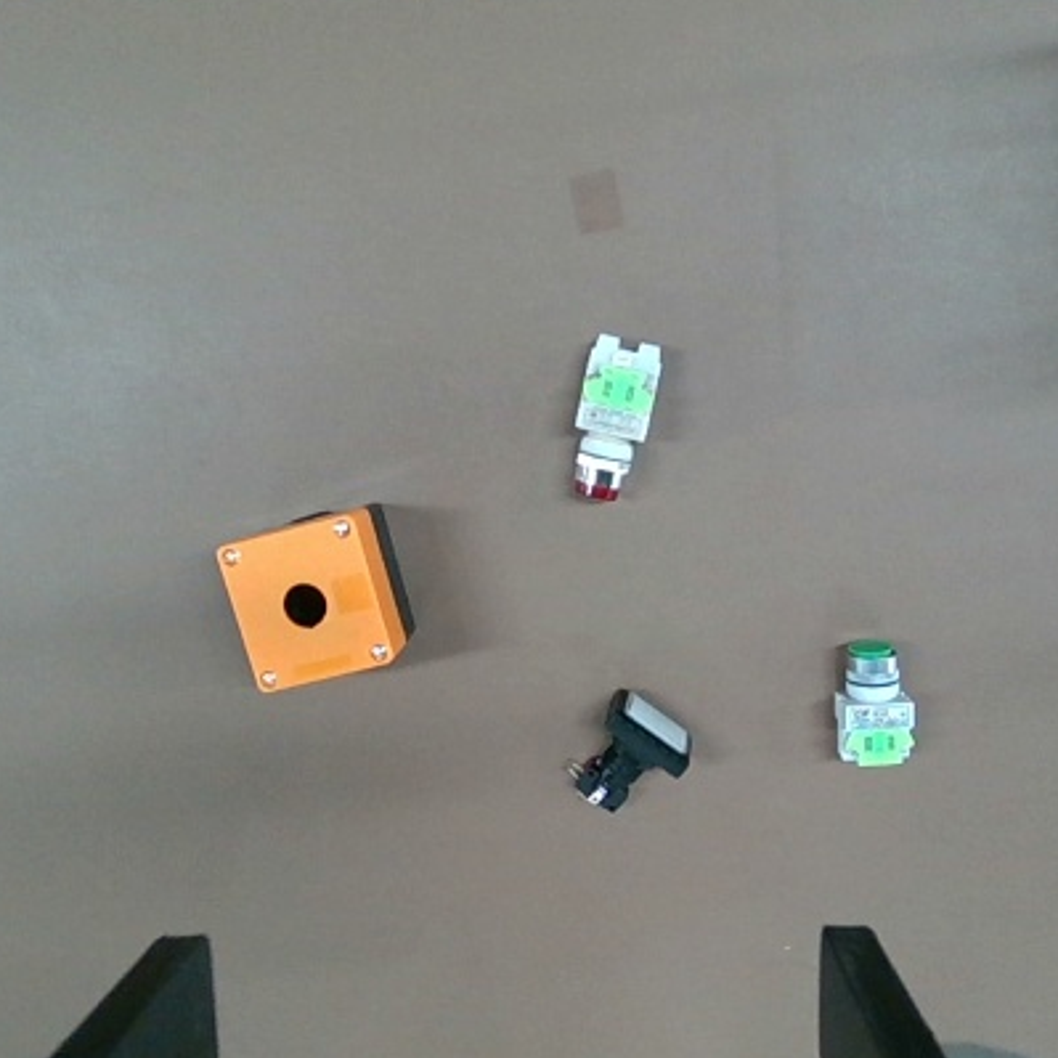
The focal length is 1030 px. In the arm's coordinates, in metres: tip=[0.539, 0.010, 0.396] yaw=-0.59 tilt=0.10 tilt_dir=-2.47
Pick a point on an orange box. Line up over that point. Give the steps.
Orange box: pixel (319, 595)
Going straight down, the gripper lands at: (592, 546)
Offset right in the image ≈ -0.135 m
Offset up in the image ≈ -0.014 m
Image right, in the arm's axes = (cos(yaw), sin(yaw)) = (cos(-0.59), sin(-0.59)) = (0.831, -0.556)
Image up, in the arm's axes = (-sin(yaw), cos(yaw)) = (0.556, 0.831)
Move = offset right × image right + offset up × image up = -0.135 × (0.831, -0.556) + (-0.014) × (0.556, 0.831) = (-0.120, 0.063) m
New position = tip + move = (0.539, 0.010) + (-0.120, 0.063) = (0.419, 0.073) m
Distance to move = √((-0.120)² + 0.063²) = 0.136 m
Lined up before moving (within 0.02 m)? 0.136 ≥ 0.02, so no
